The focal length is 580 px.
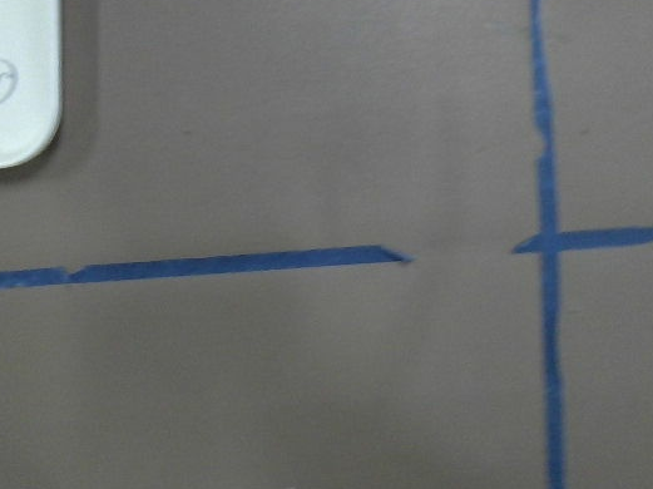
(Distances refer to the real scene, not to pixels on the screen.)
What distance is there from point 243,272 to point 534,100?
18.6 centimetres

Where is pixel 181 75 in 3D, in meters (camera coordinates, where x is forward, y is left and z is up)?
(0.321, 0.081, 0.095)

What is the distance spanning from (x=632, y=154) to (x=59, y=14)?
1.074ft

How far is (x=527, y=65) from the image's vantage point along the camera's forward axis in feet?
1.051

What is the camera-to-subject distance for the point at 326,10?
320 millimetres

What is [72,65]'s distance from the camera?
0.321 meters

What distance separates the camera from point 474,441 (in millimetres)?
327

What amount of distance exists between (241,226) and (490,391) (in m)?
0.166

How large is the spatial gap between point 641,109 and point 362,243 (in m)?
0.168

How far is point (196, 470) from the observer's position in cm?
32.6

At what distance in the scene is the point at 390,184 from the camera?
0.322 m

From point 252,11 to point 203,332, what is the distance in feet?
0.596

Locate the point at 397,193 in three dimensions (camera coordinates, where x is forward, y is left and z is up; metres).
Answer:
(0.322, -0.039, 0.028)

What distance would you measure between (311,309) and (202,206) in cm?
8.4

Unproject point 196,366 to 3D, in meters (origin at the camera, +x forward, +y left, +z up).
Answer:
(0.325, 0.074, -0.069)

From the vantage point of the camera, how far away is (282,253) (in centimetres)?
32.3

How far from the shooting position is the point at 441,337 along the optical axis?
32.4 centimetres

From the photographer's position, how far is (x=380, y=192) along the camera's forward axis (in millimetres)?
322
